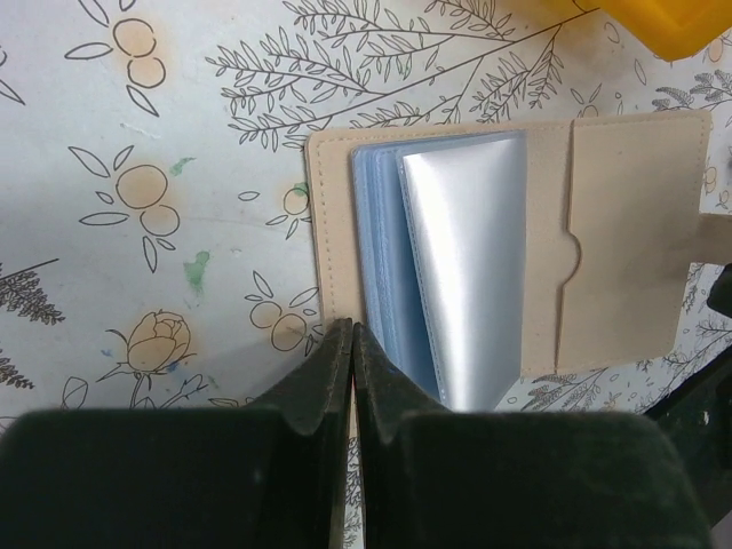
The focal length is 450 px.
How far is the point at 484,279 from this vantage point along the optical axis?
6.12 inches

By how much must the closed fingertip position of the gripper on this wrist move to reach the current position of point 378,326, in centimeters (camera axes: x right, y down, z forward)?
(0.9, -0.2, 0.2)

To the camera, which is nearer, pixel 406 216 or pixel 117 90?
pixel 117 90

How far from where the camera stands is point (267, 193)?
0.438 ft

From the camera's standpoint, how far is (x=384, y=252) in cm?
14.5

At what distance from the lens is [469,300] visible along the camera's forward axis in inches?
6.04

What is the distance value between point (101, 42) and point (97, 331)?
2.90 inches

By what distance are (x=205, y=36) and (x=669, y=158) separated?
0.550ft

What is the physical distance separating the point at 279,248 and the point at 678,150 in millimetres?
154

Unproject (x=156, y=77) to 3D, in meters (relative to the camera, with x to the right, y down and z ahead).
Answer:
(-0.052, -0.052, 0.115)

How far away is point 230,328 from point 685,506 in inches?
4.85

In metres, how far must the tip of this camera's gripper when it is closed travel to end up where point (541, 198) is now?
0.088

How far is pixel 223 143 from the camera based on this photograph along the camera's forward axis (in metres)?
0.125

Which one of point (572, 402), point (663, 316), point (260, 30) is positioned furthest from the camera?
point (572, 402)

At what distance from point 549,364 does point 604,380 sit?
5.9 cm

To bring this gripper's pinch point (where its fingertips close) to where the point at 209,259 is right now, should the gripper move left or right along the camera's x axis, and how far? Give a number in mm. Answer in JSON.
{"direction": "left", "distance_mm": 41}

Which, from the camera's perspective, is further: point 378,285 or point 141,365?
point 378,285

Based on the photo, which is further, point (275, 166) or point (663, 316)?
point (663, 316)

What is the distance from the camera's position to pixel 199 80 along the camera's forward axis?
119 millimetres

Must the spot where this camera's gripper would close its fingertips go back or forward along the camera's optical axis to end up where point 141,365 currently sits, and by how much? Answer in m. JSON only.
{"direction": "back", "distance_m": 0.022}

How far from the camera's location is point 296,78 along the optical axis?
0.130 m

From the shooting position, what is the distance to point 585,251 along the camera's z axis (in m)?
0.176

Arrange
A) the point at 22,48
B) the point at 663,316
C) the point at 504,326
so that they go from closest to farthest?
the point at 22,48
the point at 504,326
the point at 663,316

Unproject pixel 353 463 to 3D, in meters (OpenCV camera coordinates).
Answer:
(-0.001, 0.069, 0.167)

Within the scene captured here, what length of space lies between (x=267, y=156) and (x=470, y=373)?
0.330 feet

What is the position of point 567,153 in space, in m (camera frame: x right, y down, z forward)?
(0.077, -0.046, 0.164)

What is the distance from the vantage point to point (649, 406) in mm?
250
